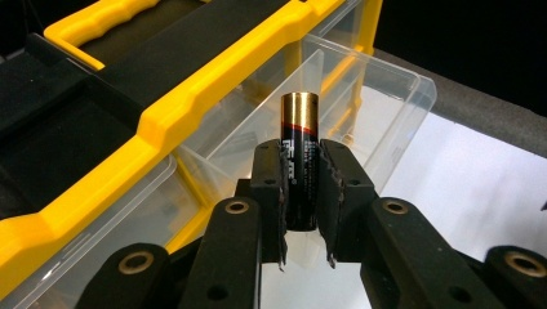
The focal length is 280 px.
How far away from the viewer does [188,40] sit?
16.9 centimetres

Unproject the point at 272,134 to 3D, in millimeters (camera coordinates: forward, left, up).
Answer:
(194, 1, 14)

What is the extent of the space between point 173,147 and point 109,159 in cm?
2.9

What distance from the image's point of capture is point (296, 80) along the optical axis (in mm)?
188

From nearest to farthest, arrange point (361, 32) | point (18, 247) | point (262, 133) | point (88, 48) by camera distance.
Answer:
point (18, 247) < point (262, 133) < point (88, 48) < point (361, 32)

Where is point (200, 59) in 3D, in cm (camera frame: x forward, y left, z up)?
(15.7, 4.1, 5.4)

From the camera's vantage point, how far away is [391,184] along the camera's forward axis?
0.448 m

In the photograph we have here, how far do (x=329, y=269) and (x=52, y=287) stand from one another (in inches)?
12.60

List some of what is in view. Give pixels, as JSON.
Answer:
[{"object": "battery", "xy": [299, 160]}]

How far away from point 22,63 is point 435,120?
0.570 meters

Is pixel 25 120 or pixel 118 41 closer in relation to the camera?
pixel 25 120

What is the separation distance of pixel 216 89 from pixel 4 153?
109mm

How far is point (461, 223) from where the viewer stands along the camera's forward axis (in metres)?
0.405

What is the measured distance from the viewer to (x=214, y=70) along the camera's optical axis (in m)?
0.150

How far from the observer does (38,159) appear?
0.135 meters

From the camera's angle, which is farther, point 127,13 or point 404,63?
point 404,63

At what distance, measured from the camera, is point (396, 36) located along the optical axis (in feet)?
4.241

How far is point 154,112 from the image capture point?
5.29 inches
